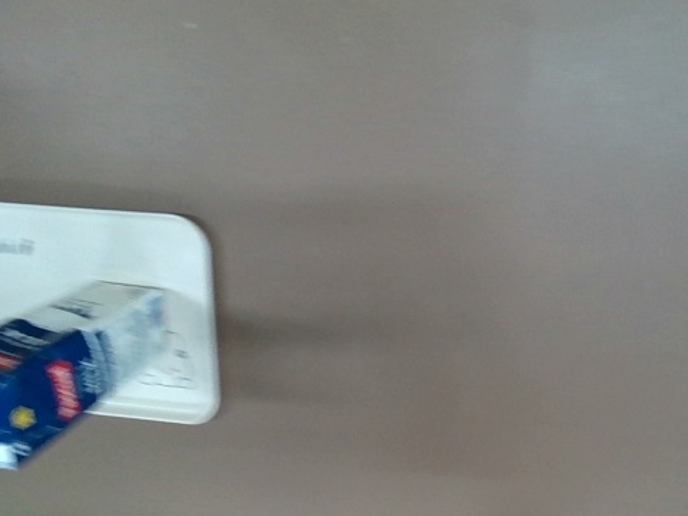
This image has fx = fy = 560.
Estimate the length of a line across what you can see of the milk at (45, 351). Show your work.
Real size ≈ 9.9 cm
Endpoints: (27, 311), (77, 418)
Apparent size = √((77 - 27)² + (418 - 311)²) = 118 px
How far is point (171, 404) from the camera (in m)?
0.59
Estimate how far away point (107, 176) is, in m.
0.52
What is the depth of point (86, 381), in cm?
45.0
